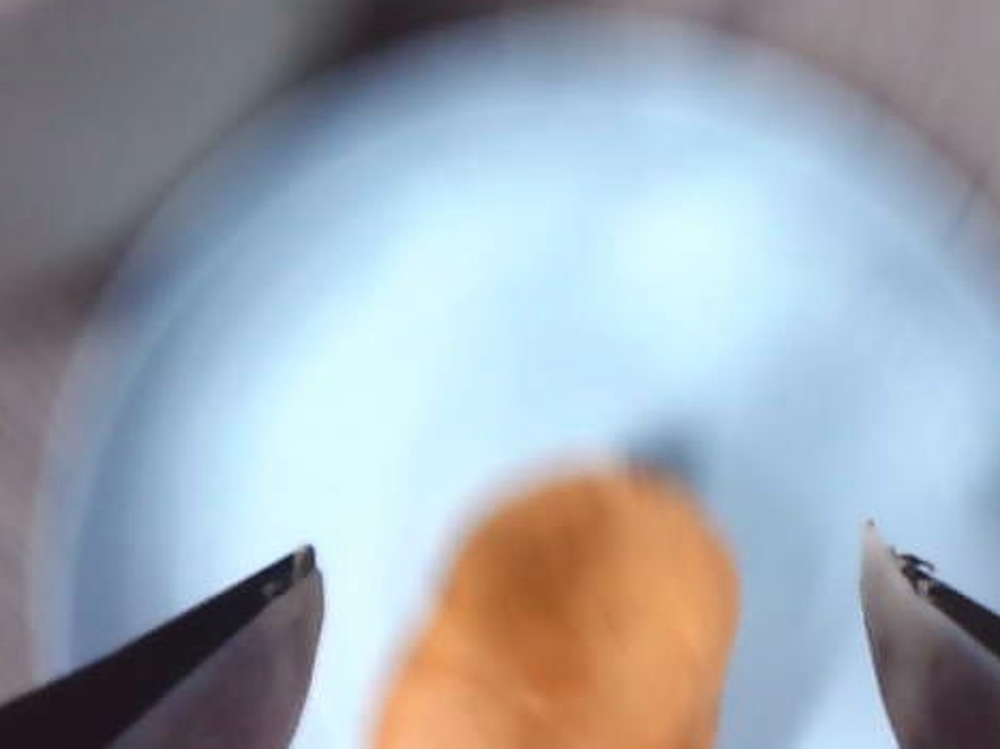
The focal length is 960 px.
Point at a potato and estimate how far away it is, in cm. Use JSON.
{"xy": [559, 690], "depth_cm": 15.2}
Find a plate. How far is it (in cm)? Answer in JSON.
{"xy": [600, 283], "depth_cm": 21.1}
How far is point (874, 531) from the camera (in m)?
0.20
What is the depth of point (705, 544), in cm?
15.4
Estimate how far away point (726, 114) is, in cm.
19.1
